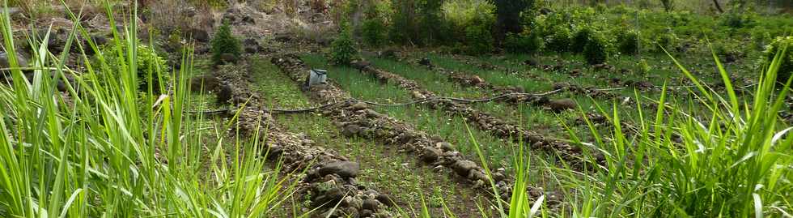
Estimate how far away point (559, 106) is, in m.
6.602
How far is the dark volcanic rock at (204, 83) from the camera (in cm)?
807.8
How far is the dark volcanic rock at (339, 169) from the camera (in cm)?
444.9
